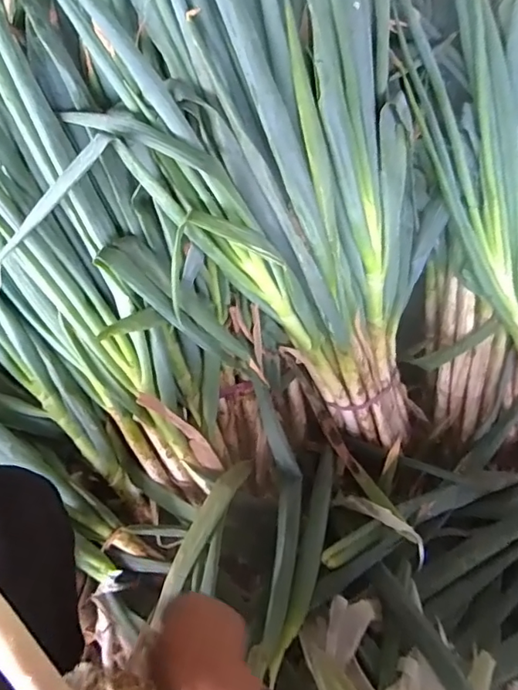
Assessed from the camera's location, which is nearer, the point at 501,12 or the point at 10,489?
the point at 10,489

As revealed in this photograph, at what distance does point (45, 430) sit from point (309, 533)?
435 millimetres

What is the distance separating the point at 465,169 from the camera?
0.771 m

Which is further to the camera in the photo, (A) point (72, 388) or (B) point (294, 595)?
(A) point (72, 388)

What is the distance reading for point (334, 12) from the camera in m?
0.523

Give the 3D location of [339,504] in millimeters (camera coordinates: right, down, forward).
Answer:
(122, 243, 820)

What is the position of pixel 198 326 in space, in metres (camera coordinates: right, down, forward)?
(-0.084, -0.029, 0.692)

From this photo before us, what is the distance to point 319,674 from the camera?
24.59 inches

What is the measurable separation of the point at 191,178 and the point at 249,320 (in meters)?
0.231

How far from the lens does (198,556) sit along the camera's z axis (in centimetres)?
70.0

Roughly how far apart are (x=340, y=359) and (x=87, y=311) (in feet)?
1.225

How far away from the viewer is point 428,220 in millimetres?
821

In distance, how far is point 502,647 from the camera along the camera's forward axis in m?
0.727

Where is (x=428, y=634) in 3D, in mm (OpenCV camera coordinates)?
(205, 348, 668)

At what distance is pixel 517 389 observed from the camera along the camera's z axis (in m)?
0.943

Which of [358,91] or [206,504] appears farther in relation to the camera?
[206,504]

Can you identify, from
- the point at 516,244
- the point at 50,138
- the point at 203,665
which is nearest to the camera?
the point at 203,665

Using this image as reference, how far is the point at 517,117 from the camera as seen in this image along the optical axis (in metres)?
0.765

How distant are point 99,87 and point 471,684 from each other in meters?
0.848

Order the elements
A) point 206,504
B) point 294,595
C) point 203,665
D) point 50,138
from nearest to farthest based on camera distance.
1. point 203,665
2. point 50,138
3. point 294,595
4. point 206,504

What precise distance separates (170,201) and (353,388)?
411 millimetres

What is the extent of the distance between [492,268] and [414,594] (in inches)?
20.27

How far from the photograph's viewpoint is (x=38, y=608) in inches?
16.03
